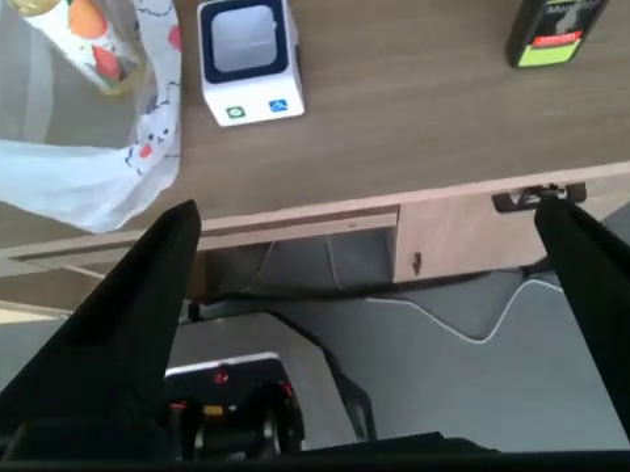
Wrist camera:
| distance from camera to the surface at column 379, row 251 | 111.3 cm |
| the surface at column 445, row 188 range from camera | 41.1 cm |
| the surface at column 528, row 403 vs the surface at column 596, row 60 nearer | the surface at column 596, row 60 |
